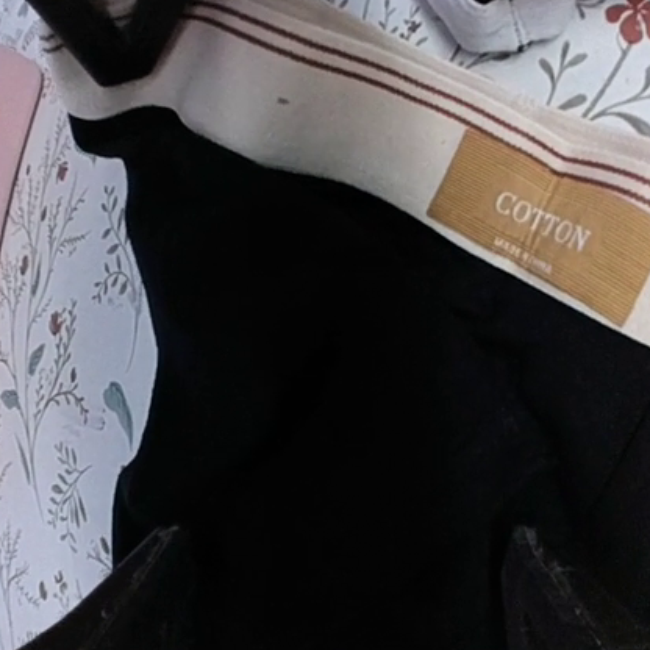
Q: Along the gripper's pointing axis, does a displacement of 0.05 m leave the fingertips short of the plane level with the beige waistband at pixel column 603, row 217?
A: No.
Q: Look at the underwear at pixel column 464, row 319: is the beige waistband at pixel column 603, row 217 to its left or its right in the photo?
A: Right.
Q: Should the black fabric at pixel column 374, row 405 go down or up in the frame in order to reach the beige waistband at pixel column 603, row 217?
A: Up.
Q: Pretend the robot grabs the black fabric at pixel column 374, row 405 and brings it to the beige waistband at pixel column 603, row 217. Does the gripper carry it left or right in the frame?
A: Right.
Q: The beige waistband at pixel column 603, row 217 is the goal: which vertical direction on screen gets the underwear at pixel column 464, row 319 there?
A: Up.
